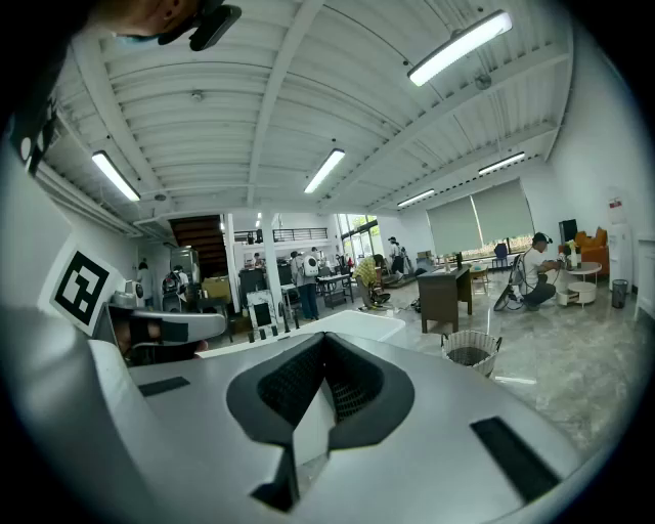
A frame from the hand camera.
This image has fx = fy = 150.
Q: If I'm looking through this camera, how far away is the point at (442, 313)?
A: 59.4 in
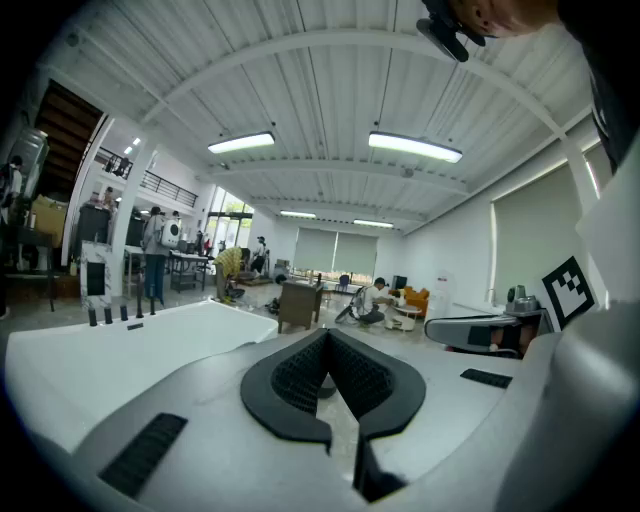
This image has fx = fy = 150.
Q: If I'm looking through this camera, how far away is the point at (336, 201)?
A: 166.2 in
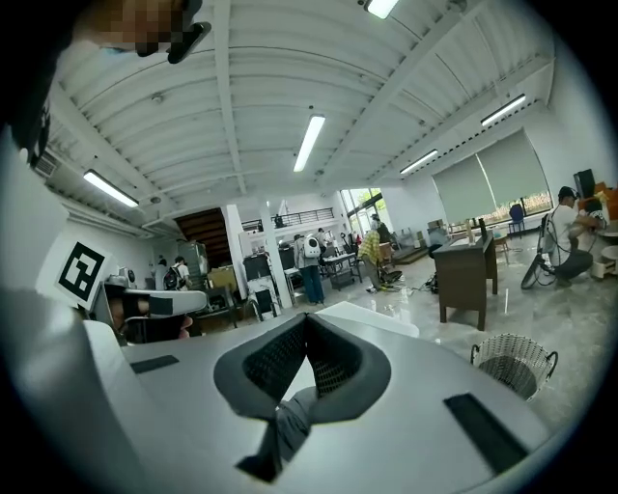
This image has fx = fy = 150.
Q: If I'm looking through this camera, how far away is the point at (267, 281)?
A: 105.3 in
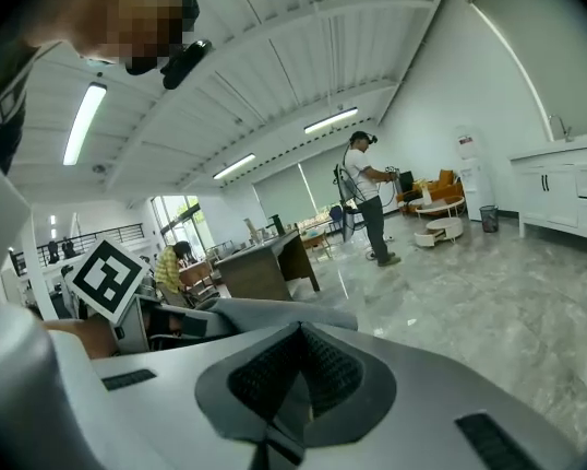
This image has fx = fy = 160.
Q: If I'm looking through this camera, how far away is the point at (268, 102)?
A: 97.0 in
